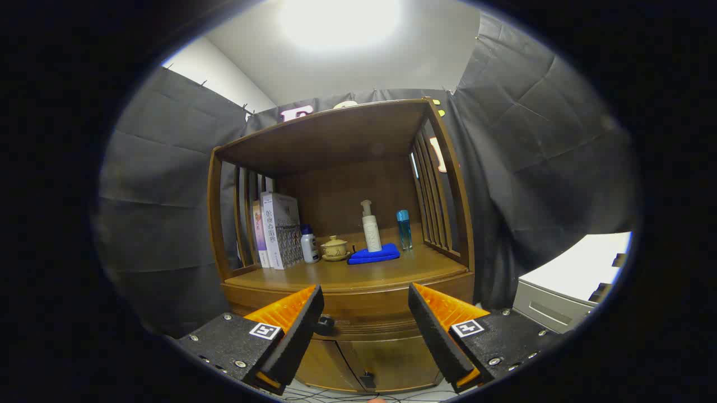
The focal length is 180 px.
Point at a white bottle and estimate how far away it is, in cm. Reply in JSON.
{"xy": [310, 251], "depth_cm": 58.7}
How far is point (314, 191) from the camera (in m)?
0.738
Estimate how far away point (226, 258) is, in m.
0.382
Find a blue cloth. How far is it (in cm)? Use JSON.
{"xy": [364, 256], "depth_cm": 51.3}
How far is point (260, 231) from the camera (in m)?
0.530
